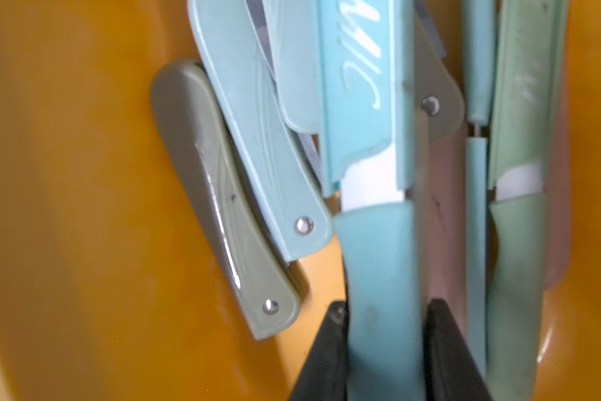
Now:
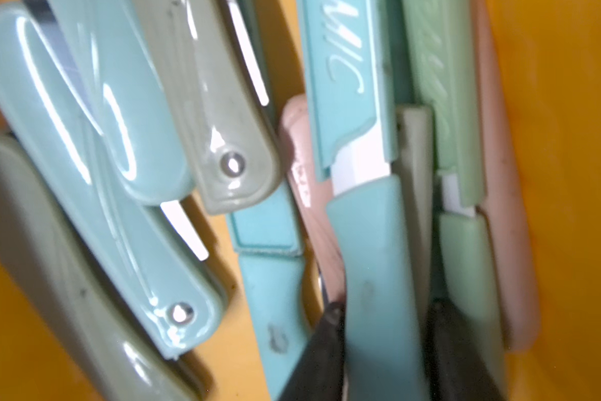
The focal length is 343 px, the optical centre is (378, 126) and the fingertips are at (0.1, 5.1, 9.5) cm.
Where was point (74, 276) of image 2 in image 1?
[228, 183]
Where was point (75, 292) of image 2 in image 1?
[227, 197]
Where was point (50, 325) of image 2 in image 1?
[200, 222]
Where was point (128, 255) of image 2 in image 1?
[272, 171]
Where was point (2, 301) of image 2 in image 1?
[174, 196]
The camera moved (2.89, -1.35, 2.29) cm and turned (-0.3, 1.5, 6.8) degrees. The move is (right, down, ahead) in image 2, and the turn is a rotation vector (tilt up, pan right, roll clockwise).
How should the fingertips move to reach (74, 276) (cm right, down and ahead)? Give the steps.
Same point in image 1: (228, 183)
Lens distortion: small
Without the rotation = (228, 183) rotated by (0.3, -1.5, -6.8) degrees = (225, 200)
Shift in x = 225 − 74 = 151 px
Pixels from centre = 225 − 378 = -153 px
Depth = (focal length × move right − pixels from centre × move ahead) / shift = (343 × 2.89 − (-153) × 2.29) / 151 = (991.27 − (-350.37)) / 151 = 1341.64 / 151 = 8.9 cm
Right of the camera ≈ -7.9 cm
Down from the camera ≈ 3.6 cm
Offset = (right, down, depth) − fingertips = (-7.9, 3.6, 8.9) − (0.1, 5.1, 9.5) = (-8.0, -1.5, -0.6) cm
Would the fingertips close on that exact spot? no
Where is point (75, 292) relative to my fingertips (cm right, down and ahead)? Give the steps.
Same point in image 1: (227, 197)
Lens distortion: small
Without the rotation = (227, 197) rotated by (0.3, -1.5, -6.8) degrees = (226, 214)
Shift in x = 226 − 75 = 151 px
Pixels from centre = 226 − 378 = -152 px
Depth = (focal length × move right − pixels from centre × move ahead) / shift = (343 × 2.89 − (-152) × 2.29) / 151 = (991.27 − (-348.08)) / 151 = 1339.35 / 151 = 8.9 cm
Right of the camera ≈ -7.9 cm
Down from the camera ≈ 4.0 cm
Offset = (right, down, depth) − fingertips = (-7.9, 4.0, 8.9) − (0.1, 5.1, 9.5) = (-8.0, -1.1, -0.6) cm
Would the fingertips close on that exact spot? no
